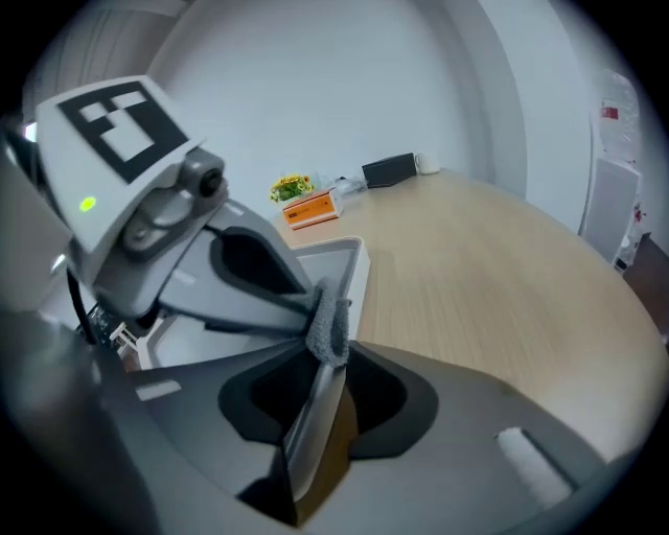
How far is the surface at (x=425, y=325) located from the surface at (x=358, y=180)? 68.8 cm.
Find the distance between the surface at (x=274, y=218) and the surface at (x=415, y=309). 86.5 cm.
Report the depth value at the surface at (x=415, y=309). 12.5 cm.
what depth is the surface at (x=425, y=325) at 11.0 cm.
